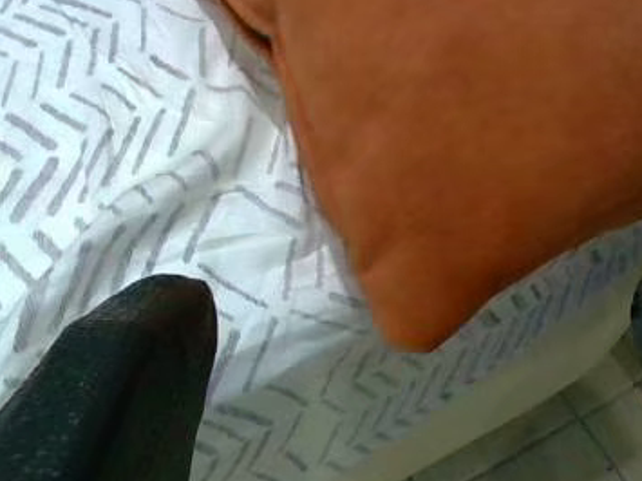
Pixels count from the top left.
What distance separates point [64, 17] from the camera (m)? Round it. 0.40 metres
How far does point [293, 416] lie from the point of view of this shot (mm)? 358 millimetres
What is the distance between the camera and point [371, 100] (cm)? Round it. 26 centimetres
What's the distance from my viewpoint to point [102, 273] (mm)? 318 millimetres
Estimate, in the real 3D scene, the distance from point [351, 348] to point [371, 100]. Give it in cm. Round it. 13 centimetres
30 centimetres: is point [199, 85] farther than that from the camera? yes
